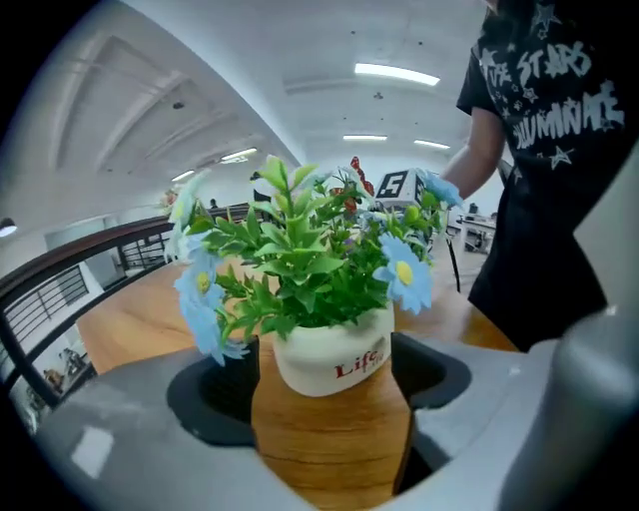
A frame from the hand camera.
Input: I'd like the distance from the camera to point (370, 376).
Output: About 0.121 m
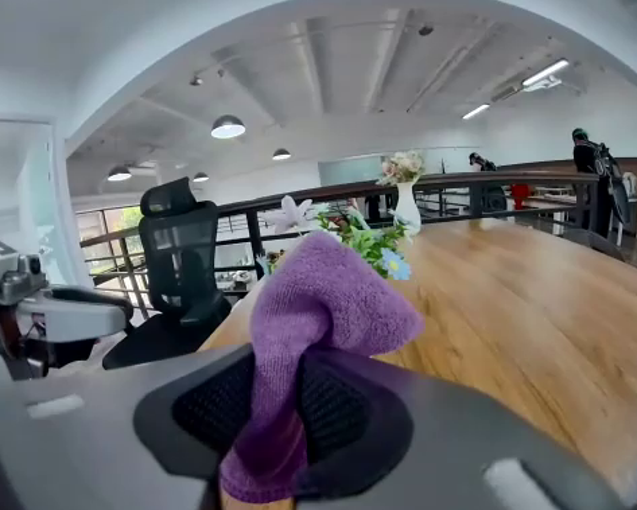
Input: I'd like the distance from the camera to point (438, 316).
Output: About 0.302 m
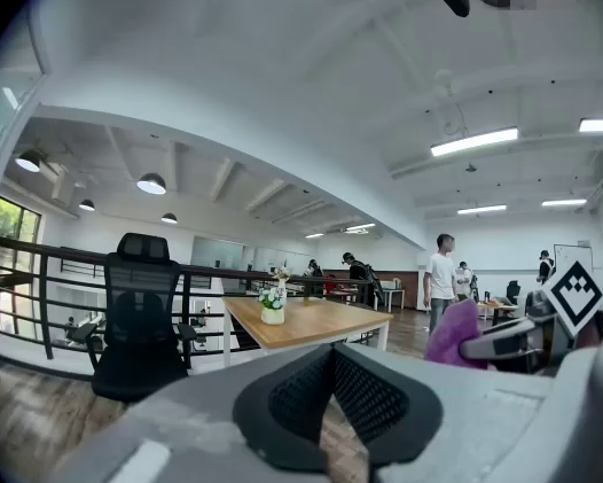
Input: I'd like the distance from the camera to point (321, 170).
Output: About 2.315 m
